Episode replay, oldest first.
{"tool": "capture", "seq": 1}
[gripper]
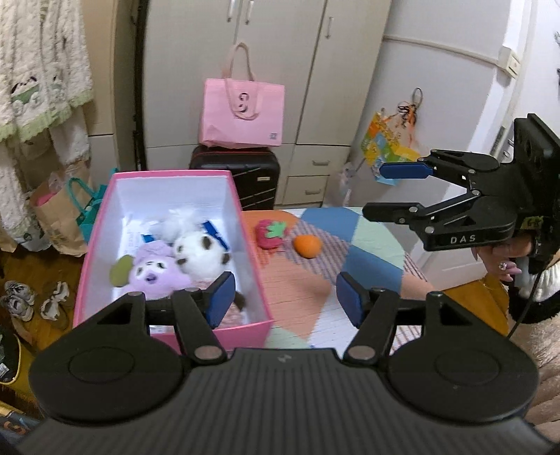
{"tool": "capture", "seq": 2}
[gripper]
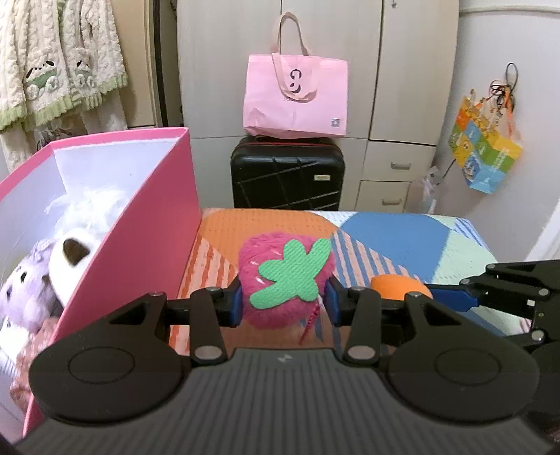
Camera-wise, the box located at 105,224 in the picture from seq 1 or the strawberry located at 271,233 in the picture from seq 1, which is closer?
The box is nearer.
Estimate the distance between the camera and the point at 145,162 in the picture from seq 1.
Its depth is about 106.7cm.
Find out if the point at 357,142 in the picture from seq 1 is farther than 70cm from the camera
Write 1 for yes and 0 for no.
1
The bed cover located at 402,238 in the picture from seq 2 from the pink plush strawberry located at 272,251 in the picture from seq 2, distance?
It comes to 20.4cm.
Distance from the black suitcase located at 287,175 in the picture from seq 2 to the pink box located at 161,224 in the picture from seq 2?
roughly 62.2cm
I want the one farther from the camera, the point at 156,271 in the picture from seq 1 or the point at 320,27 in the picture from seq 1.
It would be the point at 320,27 in the picture from seq 1.
